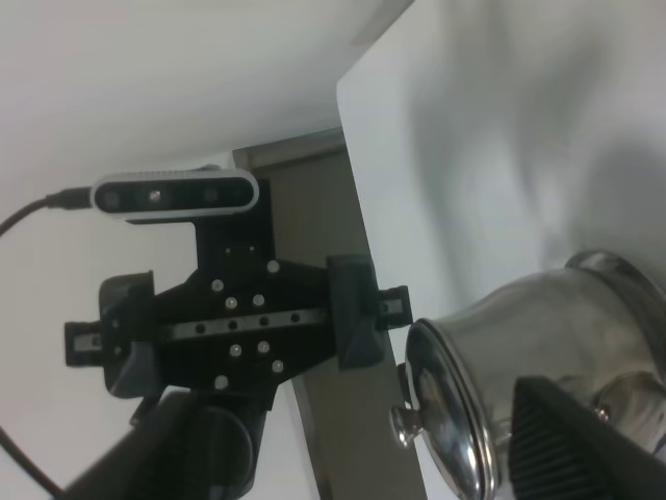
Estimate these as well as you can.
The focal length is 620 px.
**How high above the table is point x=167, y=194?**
Around 17.6 centimetres

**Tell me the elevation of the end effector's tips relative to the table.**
Around 14.4 centimetres

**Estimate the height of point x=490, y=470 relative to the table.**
Around 8.7 centimetres

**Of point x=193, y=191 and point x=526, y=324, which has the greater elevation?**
Point x=193, y=191

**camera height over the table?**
Around 16.3 centimetres

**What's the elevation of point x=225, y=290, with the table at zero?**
Around 16.3 centimetres

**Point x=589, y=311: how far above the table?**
Around 2.9 centimetres

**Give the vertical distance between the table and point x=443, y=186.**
Around 0.0 centimetres

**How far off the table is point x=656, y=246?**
Around 0.0 centimetres

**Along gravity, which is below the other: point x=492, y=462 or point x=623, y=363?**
Point x=623, y=363

